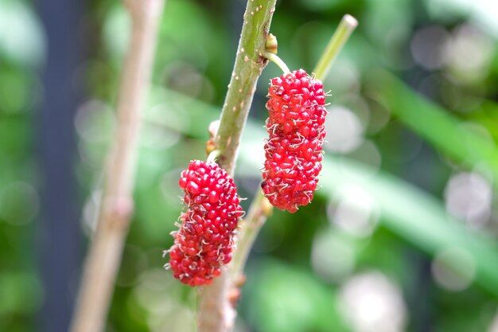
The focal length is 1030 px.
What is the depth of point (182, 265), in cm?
18.9
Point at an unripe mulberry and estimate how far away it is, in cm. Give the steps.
Position in the image: (293, 139)
Edges: (289, 211), (300, 69)
Apparent span = sqrt((300 - 289)^2 + (211 - 69)^2) = 142 px
Real span ≈ 2.6 cm
Depth = focal length * real span / apparent span = 1030 * 2.6 / 142 = 18.9 cm
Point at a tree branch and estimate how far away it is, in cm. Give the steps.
Position in the image: (259, 198)
Edges: (233, 284), (348, 17)
Apparent span = sqrt((348 - 233)^2 + (284 - 17)^2) = 291 px
Real span ≈ 6.2 cm
Depth = focal length * real span / apparent span = 1030 * 6.2 / 291 = 21.9 cm
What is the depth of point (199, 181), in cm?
18.6
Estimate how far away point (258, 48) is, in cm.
17.8
